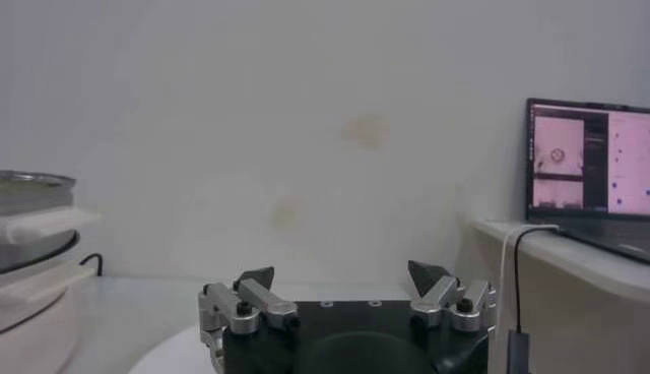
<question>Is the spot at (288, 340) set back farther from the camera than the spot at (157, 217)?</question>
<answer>no</answer>
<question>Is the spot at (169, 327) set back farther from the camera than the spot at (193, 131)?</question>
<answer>no</answer>
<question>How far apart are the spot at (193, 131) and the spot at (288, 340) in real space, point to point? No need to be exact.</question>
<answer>586 mm</answer>
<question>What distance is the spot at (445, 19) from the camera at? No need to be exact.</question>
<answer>664 mm</answer>
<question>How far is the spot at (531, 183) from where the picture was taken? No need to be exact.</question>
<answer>694 mm</answer>
